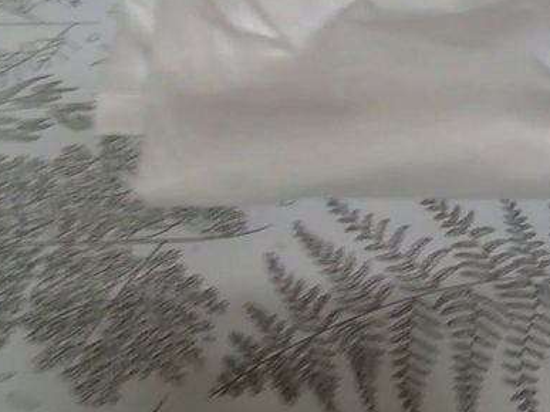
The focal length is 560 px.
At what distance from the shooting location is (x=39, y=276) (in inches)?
7.20

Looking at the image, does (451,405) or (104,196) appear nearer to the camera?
(451,405)

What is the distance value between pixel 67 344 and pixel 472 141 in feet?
0.52

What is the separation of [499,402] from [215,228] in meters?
0.11

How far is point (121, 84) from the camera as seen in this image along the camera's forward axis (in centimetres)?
23.5

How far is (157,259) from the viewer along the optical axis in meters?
0.19

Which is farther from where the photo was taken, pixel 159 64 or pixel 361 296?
pixel 159 64

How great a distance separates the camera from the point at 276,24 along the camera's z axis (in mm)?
238

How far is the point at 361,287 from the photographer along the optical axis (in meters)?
0.20

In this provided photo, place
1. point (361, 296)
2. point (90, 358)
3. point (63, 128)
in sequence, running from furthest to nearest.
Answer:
point (63, 128) > point (361, 296) > point (90, 358)

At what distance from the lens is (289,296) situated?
190 mm

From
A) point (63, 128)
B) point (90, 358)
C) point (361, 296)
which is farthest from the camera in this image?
point (63, 128)

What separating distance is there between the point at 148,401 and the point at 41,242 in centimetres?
6.8

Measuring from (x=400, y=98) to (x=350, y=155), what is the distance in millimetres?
30

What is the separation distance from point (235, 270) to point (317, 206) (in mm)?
43

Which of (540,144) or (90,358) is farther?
(540,144)

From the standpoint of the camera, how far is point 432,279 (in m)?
0.20

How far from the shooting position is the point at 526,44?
22.8 centimetres

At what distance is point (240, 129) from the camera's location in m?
0.22

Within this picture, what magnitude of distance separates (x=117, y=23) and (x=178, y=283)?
0.14 metres

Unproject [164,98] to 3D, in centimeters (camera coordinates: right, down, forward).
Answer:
(-4.3, -4.2, 21.9)

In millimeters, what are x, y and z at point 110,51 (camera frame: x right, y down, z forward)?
(-73, -68, 249)

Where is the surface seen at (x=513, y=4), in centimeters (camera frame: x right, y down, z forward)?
(10.4, -8.7, 24.3)
